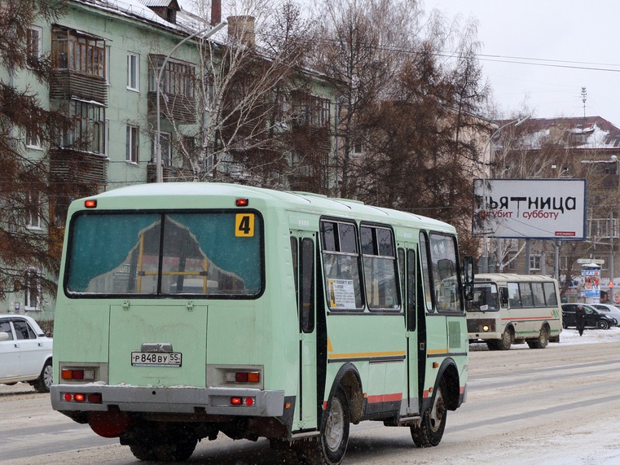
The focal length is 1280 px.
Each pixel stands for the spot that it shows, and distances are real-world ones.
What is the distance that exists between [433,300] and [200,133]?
2805cm

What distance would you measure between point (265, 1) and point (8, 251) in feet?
59.1

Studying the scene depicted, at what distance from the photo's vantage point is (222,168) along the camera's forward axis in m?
48.3

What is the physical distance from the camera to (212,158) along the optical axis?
43827mm

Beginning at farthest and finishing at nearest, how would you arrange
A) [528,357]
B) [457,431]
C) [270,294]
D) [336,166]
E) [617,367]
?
[336,166] → [528,357] → [617,367] → [457,431] → [270,294]

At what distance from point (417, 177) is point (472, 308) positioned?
36384mm

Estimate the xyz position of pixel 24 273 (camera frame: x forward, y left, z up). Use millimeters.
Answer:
(32698, 7299, -1039)

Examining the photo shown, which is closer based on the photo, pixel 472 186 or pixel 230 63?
pixel 230 63

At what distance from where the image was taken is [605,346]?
51.0 m

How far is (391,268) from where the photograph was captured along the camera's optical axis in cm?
1385

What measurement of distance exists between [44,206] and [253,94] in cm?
1306

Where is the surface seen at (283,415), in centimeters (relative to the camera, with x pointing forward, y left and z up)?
(1122, 24, -160)

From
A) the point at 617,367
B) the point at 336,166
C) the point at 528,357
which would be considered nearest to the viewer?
the point at 617,367

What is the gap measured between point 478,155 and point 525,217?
33.0 ft

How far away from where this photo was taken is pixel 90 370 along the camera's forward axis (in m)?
11.7

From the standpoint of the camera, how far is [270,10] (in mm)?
46068

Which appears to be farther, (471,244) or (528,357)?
(471,244)

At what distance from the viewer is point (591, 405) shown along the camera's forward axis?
70.0 feet

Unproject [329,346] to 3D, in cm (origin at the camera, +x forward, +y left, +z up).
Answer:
(1216, -19, -108)

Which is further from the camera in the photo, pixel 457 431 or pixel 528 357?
pixel 528 357

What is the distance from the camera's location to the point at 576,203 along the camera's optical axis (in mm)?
67486

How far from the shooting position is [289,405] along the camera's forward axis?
446 inches

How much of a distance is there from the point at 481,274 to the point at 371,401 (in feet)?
122
